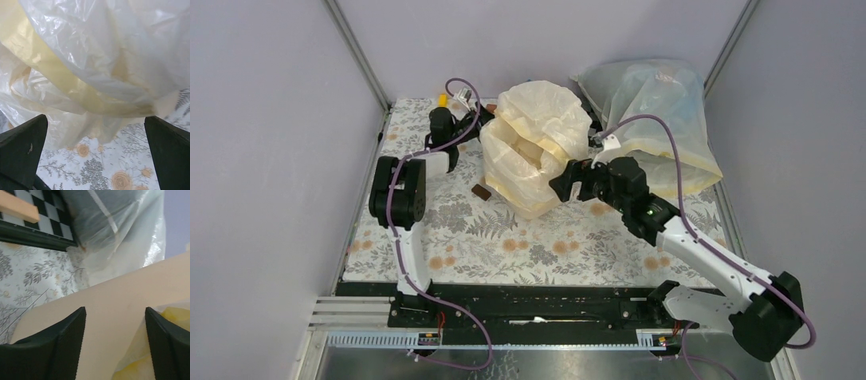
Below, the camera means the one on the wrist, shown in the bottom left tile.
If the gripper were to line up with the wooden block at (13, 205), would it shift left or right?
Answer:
Left
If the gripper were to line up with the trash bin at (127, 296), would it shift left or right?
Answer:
Right
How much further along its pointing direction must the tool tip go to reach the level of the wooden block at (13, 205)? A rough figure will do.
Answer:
16 centimeters
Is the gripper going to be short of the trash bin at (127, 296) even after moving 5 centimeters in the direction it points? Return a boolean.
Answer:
False
